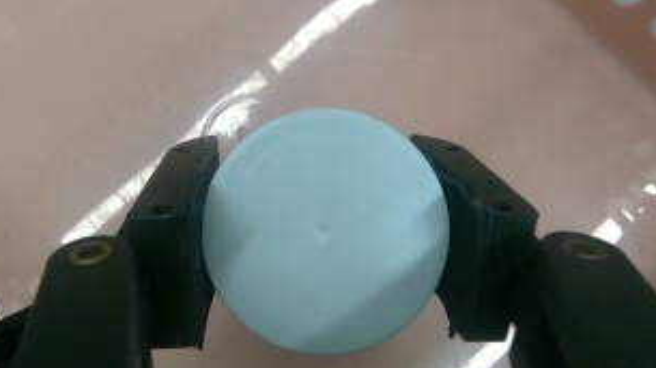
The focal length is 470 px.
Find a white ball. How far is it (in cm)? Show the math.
Pixel: (328, 220)
Endpoints: (325, 110), (325, 354)
Size in pixels = 354 - 110 = 244 px
Real size ≈ 4.7 cm
Distance from the camera = focal length * real size / size in pixels = 470 * 4.7 / 244 = 9.1 cm
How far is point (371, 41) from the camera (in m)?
0.145
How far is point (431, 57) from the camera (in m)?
0.143
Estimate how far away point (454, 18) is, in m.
0.143
